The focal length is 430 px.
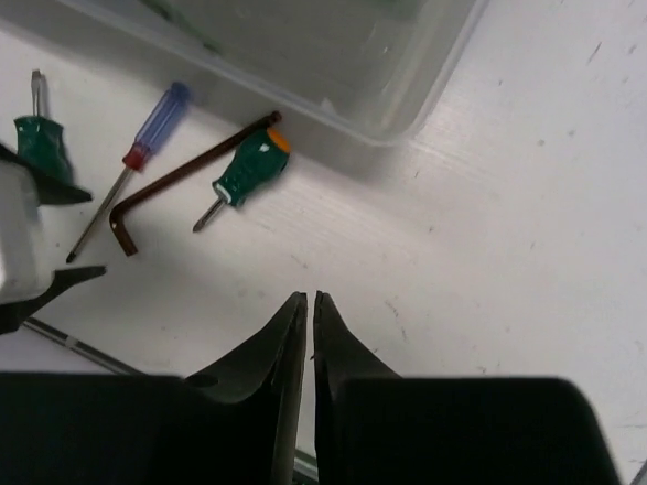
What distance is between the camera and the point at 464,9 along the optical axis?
301mm

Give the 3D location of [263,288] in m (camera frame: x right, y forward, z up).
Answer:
(-0.047, 0.338, -0.036)

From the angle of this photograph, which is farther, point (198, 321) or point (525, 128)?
point (198, 321)

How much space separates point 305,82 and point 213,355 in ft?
0.737

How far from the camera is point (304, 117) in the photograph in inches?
12.60

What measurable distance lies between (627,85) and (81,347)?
464 millimetres

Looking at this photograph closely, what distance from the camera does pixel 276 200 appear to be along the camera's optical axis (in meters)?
0.329

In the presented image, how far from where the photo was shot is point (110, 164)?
337 mm

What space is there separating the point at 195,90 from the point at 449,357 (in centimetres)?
28.0

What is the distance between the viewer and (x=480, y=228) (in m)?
0.318

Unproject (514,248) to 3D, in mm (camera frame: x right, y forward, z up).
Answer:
(141, 317, -5)

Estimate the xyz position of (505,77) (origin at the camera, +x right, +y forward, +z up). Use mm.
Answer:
(128, 304, 116)

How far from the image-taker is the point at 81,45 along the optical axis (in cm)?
32.8

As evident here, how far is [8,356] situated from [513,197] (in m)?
0.430

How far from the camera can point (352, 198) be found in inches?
12.75

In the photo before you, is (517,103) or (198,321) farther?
(198,321)

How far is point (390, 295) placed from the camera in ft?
1.082

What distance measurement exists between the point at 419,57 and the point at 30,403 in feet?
1.060

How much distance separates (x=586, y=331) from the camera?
319mm

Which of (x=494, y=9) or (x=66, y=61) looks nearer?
(x=494, y=9)

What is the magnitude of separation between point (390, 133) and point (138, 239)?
0.696ft
